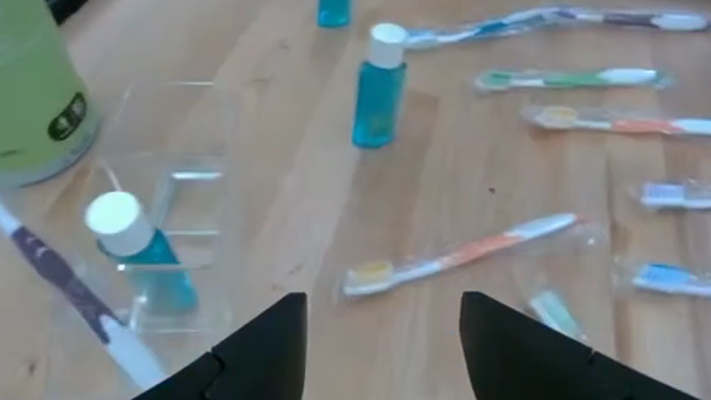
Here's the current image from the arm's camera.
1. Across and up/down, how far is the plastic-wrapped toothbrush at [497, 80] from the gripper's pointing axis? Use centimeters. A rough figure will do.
13 to the right, 3 up
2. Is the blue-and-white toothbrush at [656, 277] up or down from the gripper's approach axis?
down
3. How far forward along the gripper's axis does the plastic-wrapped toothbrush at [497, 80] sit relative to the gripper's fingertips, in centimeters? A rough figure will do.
34
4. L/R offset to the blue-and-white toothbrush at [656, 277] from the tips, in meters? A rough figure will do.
0.19 to the right
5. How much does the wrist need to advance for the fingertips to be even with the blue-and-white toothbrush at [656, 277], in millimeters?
173
